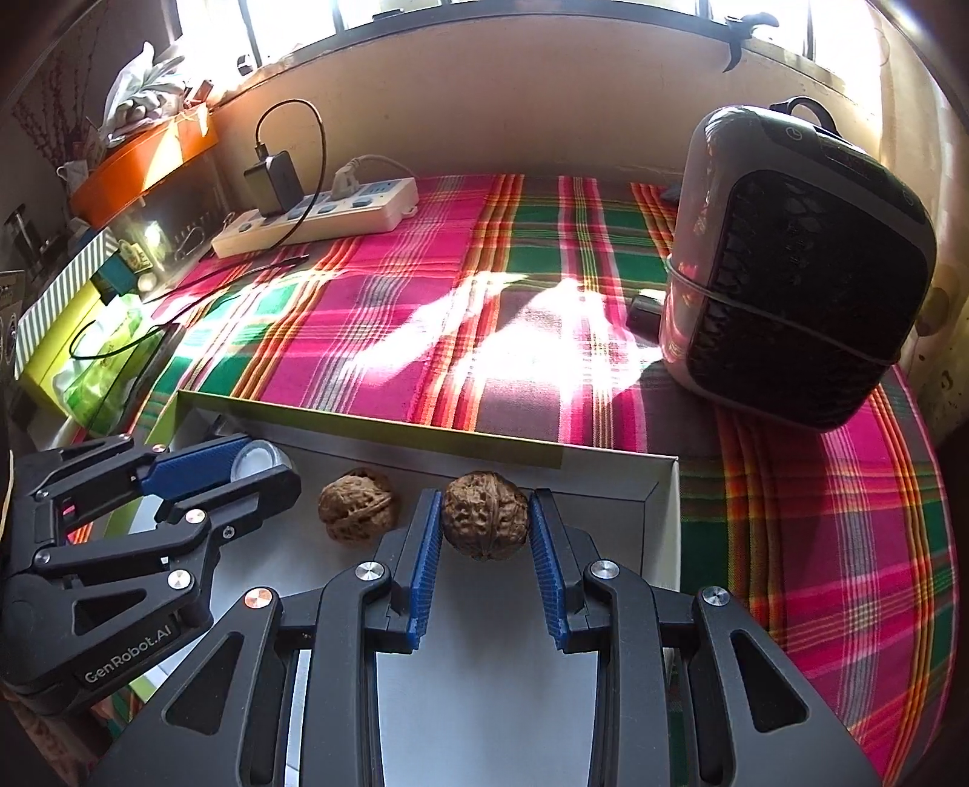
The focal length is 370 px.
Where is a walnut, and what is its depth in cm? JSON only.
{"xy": [486, 512], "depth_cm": 10.6}
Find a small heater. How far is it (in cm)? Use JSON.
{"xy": [785, 323], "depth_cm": 9.9}
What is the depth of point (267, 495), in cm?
11.8
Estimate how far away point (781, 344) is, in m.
0.106
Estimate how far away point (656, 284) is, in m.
0.213
